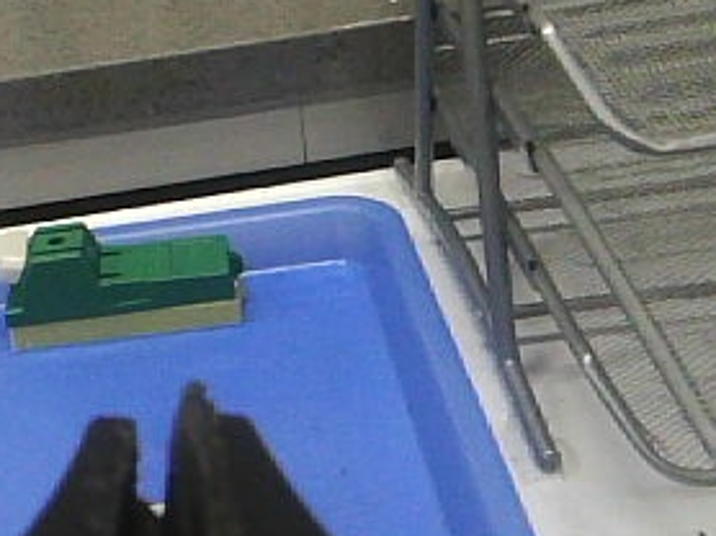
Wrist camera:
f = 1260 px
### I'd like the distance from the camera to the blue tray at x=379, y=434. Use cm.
Approximately 55.3 cm.

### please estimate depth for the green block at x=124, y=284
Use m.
I'd say 0.613 m.

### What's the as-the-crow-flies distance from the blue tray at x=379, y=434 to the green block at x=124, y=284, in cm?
Approximately 15.0 cm.

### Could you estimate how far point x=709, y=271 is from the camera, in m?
Point x=709, y=271 sits about 0.632 m away.

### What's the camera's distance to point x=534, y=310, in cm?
The camera is 60.2 cm from point x=534, y=310.

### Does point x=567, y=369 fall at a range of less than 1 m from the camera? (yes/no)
Yes.

